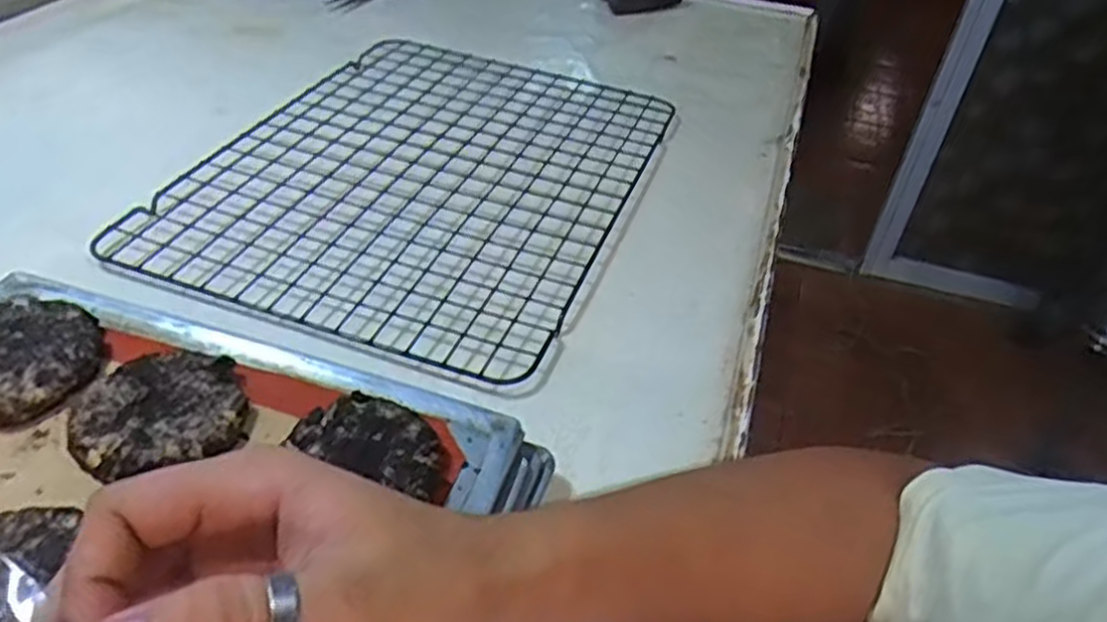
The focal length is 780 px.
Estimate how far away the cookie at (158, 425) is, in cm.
38.9
